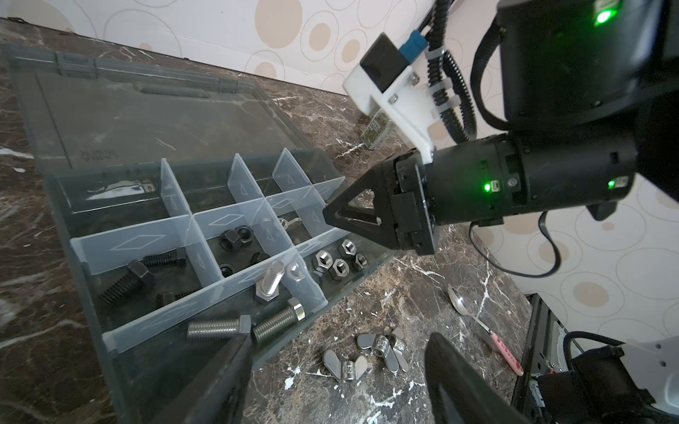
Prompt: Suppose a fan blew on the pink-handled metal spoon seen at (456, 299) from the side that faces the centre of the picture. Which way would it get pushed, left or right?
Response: right

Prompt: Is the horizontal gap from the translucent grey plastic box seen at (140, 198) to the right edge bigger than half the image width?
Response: yes

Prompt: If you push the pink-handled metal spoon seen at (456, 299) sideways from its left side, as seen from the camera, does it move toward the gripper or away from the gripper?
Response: away from the gripper

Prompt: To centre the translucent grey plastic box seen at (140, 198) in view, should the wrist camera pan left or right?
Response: left

